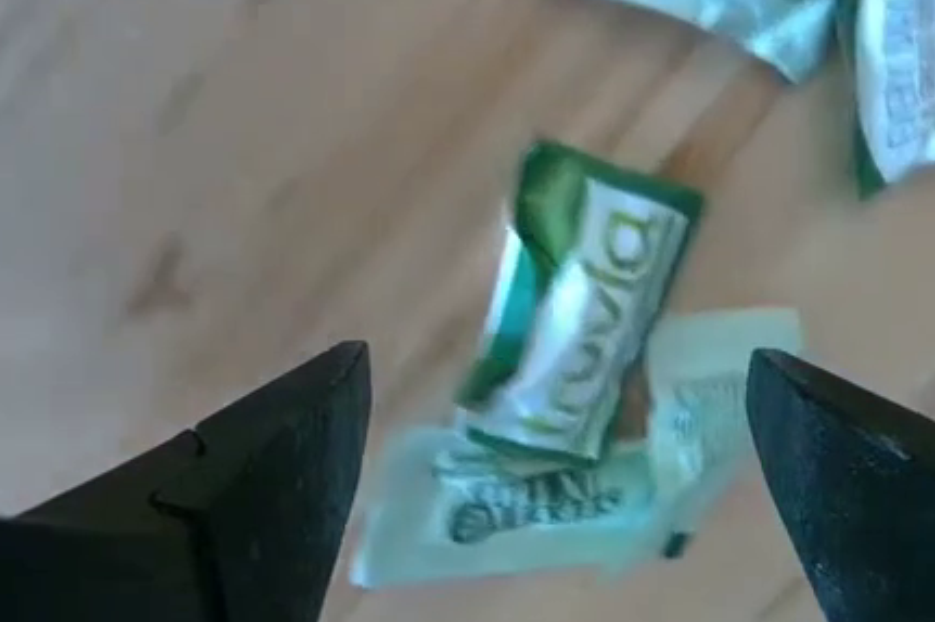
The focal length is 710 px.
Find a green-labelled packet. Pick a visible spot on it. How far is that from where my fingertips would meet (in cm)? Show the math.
Where the fingertips would meet: pixel (571, 385), depth: about 11.0 cm
Green-labelled packet: pixel (604, 222), depth: about 11.7 cm
Ahead = object depth - fingertip depth = 11.7 - 11.0 = 0.7 cm
Right of the fingertips: about 0.6 cm
Down from the fingertips: about -2.6 cm
Total distance = sqrt(ahead^2 + right^2 + down^2) = sqrt(0.7^2 + 0.6^2 + (-2.6)^2) = 2.8 cm
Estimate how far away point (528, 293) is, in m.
0.118
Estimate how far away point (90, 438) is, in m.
0.104
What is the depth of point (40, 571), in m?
0.042
